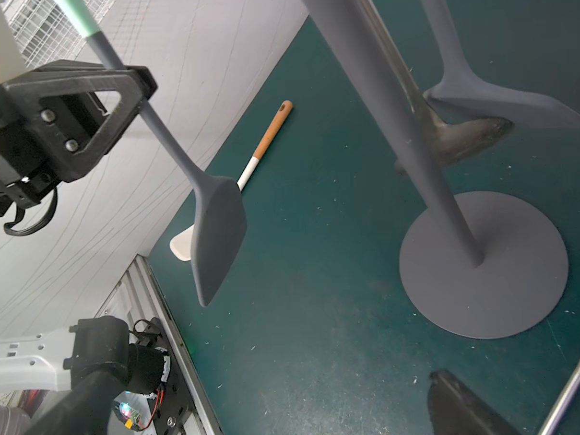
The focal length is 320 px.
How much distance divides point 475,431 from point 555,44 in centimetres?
46.3

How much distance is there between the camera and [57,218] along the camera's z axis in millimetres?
620

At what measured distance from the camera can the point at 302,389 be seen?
0.38 m

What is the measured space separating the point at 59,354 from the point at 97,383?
40.8 cm

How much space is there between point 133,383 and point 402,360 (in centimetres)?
37.1

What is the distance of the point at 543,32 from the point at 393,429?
0.45 meters

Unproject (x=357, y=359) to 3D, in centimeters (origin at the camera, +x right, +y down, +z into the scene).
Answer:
(7.1, 14.2, 36.0)

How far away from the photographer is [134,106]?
201 millimetres

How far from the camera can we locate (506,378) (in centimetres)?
28.6

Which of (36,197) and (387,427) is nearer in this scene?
(36,197)

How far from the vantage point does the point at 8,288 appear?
615mm

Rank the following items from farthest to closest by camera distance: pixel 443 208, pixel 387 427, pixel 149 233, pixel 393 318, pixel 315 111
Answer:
pixel 149 233
pixel 315 111
pixel 393 318
pixel 387 427
pixel 443 208

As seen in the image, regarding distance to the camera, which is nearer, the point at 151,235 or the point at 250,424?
the point at 250,424

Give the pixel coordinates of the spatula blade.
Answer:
[217, 225]

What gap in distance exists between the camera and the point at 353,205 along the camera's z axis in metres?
0.45

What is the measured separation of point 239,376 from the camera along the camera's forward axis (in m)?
0.44

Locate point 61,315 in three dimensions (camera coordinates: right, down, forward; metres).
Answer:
(-0.515, 0.206, 0.696)

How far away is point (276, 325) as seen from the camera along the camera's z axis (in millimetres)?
438
